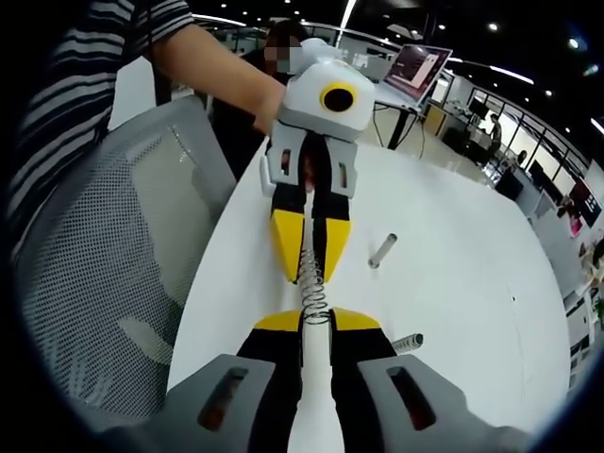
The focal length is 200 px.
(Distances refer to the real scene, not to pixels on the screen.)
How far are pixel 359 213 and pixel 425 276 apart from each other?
149 millimetres

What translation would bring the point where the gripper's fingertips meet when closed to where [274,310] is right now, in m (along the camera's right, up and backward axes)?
(-0.042, -0.032, -0.071)

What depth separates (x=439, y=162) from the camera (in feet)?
9.148

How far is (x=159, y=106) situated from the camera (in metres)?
0.165

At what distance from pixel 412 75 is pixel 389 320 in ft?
2.347

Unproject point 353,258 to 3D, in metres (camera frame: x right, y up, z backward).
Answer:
(0.059, -0.047, -0.262)

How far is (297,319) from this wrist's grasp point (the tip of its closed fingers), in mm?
32

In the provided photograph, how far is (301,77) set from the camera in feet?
0.404

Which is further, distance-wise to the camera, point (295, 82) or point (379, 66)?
point (379, 66)

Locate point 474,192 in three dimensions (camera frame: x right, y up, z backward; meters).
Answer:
(0.573, 0.108, -0.518)

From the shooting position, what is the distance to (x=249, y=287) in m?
0.210

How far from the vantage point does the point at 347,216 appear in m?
0.154

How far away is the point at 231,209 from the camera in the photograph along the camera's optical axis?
0.286 m

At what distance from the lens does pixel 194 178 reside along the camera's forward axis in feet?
0.822

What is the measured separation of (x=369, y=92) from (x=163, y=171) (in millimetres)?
246

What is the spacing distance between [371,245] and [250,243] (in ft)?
0.558

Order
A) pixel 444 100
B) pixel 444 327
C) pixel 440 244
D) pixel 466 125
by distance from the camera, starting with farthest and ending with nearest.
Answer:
pixel 444 100, pixel 466 125, pixel 440 244, pixel 444 327

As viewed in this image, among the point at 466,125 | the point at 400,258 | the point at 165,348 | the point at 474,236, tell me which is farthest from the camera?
the point at 466,125

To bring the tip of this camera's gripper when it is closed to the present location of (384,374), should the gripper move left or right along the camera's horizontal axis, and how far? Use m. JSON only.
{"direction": "right", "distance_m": 0.019}

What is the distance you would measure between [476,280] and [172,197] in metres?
0.509

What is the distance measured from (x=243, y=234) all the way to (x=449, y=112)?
540.9 centimetres

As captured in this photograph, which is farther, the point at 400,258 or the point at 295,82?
the point at 400,258

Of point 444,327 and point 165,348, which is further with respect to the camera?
point 444,327

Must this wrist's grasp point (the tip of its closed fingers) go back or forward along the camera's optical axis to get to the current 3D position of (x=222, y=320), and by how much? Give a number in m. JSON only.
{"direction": "forward", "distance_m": 0.052}

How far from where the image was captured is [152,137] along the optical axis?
0.565 feet

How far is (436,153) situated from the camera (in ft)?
10.215

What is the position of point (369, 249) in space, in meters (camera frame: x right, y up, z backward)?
(0.085, -0.038, -0.277)
